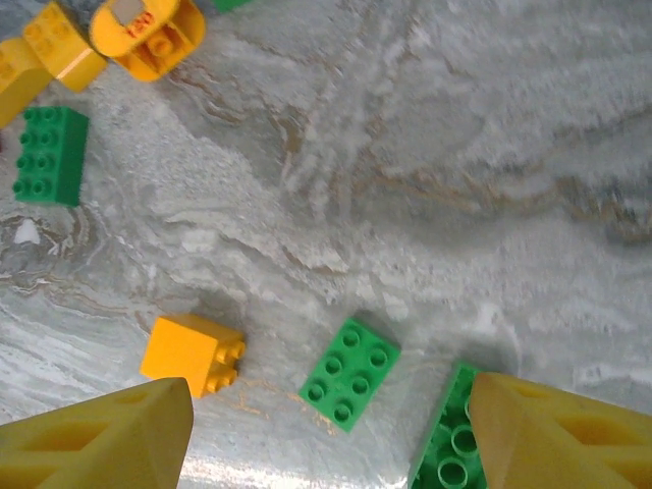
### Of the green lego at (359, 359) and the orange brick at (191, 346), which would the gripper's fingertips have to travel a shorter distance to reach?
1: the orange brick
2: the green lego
2

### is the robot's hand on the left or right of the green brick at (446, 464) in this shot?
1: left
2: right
1

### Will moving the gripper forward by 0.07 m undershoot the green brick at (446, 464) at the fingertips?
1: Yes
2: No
2

